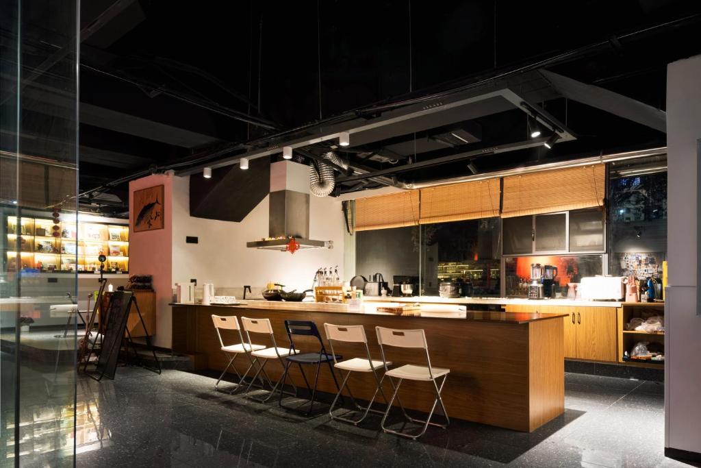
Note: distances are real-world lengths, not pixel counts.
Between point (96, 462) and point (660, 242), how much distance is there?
21.0 feet

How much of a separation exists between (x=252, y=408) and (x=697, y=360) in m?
3.55

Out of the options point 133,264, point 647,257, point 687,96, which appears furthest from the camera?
point 133,264

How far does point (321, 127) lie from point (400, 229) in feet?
14.1

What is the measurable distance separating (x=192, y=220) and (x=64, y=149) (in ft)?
18.7

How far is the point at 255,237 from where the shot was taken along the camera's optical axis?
7.87 m

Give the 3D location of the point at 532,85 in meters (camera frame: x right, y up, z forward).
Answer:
(1.62, 1.32, 4.09)

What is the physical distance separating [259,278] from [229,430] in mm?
4416

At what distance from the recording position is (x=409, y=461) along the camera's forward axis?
300cm

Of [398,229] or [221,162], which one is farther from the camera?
[398,229]

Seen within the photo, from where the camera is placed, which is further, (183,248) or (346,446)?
(183,248)

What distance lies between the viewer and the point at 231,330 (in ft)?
19.8

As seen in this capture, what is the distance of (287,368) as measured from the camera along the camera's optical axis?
14.5 ft

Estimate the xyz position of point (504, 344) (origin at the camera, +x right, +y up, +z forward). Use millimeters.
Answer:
(1238, -884, 3686)

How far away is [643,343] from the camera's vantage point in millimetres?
5504

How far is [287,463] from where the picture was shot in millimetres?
2971

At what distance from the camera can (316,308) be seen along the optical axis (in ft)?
17.1

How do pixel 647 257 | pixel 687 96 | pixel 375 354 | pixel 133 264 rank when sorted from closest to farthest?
pixel 687 96
pixel 375 354
pixel 647 257
pixel 133 264

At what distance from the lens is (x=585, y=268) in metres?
6.53

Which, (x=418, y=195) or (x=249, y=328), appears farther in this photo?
(x=418, y=195)

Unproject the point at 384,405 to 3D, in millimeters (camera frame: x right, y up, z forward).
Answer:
(321, -1627, 4352)

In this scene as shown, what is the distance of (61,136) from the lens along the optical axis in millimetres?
1559

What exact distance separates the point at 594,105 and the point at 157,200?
6.06 meters
